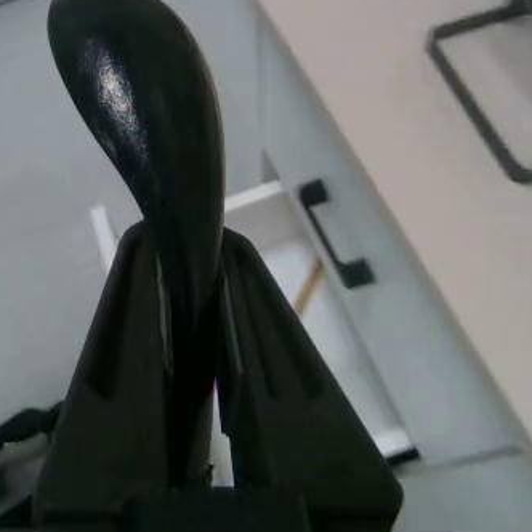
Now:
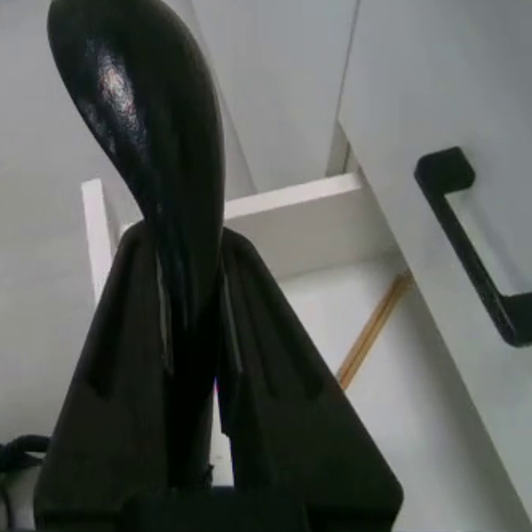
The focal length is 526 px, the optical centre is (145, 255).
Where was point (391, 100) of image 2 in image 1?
[287, 143]
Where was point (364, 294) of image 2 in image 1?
[300, 261]
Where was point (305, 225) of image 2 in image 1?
[249, 219]
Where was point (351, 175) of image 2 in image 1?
[277, 181]
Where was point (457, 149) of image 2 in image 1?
[319, 180]
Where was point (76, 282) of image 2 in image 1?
[78, 274]
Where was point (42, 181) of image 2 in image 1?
[35, 189]
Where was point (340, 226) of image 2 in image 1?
[275, 217]
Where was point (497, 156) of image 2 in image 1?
[334, 188]
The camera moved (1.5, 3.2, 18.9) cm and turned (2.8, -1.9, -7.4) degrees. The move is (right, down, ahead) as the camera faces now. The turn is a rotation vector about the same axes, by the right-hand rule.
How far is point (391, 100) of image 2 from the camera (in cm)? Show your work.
Same point in image 1: (287, 143)
Lens distortion: small
Corrected for the turn = (287, 143) rotated by (-2.8, 1.9, 7.4) degrees = (316, 189)
Disparity in y = 189 − 100 = 89 px
Pixels from centre = 189 − 255 = -66 px
Depth = (focal length × move down − pixels from centre × move ahead) / disparity = (526 × 3.2 − (-66) × 18.9) / 89 = (1683.2 − (-1247.4)) / 89 = 2930.6 / 89 = 32.9 cm
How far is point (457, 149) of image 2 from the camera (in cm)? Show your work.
Same point in image 1: (319, 180)
Lens distortion: small
Corrected for the turn = (319, 180) rotated by (-2.8, 1.9, 7.4) degrees = (344, 230)
Disparity in x = 344 − 457 = -113 px
Pixels from centre = 344 − 145 = 199 px
Depth = (focal length × move right − pixels from centre × move ahead) / disparity = (526 × 1.5 − 199 × 18.9) / (-113) = (789 − 3761.1) / (-113) = -2972.1 / (-113) = 26.3 cm
